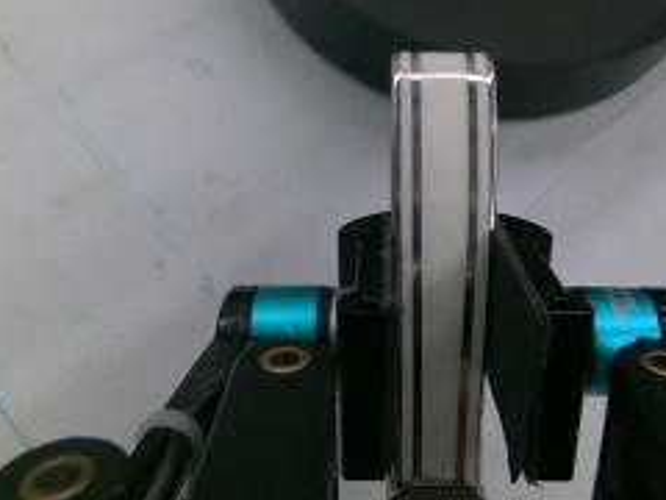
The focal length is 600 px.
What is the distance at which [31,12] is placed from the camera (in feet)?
0.57

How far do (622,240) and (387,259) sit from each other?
0.336 feet

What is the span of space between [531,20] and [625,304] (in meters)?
0.13

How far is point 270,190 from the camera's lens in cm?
16.2

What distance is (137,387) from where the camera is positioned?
14.7 centimetres

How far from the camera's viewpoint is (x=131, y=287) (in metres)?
0.15

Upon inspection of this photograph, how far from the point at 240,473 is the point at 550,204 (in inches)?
5.29

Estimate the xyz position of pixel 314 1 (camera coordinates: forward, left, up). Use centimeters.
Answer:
(15.5, 0.4, 6.4)

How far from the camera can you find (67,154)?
6.41 inches

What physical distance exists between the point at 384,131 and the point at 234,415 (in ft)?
0.39

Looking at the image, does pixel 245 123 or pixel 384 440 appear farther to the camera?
pixel 245 123

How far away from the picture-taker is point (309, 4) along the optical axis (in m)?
0.16

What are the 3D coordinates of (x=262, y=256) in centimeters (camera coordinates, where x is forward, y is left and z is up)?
(15.7, 1.8, -0.2)

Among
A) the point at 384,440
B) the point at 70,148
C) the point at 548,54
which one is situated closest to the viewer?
the point at 384,440

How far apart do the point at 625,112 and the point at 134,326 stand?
150mm

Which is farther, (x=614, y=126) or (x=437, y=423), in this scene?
(x=614, y=126)

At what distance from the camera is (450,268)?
3.48 inches

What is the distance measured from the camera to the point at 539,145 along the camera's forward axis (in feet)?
0.56

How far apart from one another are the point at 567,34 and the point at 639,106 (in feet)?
0.10

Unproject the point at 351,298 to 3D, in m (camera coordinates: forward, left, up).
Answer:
(0.083, -0.003, -0.007)

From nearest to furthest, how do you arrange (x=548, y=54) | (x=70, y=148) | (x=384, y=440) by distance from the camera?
(x=384, y=440) < (x=548, y=54) < (x=70, y=148)

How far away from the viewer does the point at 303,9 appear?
163mm

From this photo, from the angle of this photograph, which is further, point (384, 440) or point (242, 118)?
point (242, 118)
